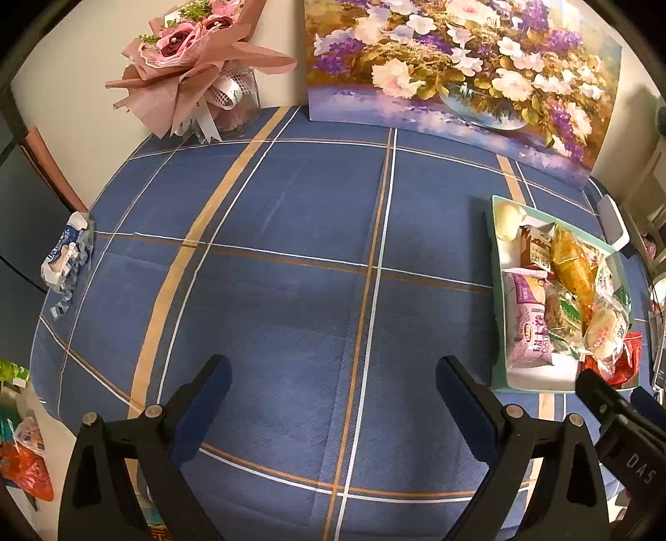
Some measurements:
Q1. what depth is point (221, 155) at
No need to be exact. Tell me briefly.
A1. The camera is separated from point (221, 155) by 378 millimetres.

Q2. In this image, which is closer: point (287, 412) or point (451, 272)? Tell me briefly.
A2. Of point (287, 412) and point (451, 272), nearest the camera position is point (287, 412).

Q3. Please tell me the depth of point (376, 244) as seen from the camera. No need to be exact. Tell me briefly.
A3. Looking through the camera, point (376, 244) is about 273 millimetres away.

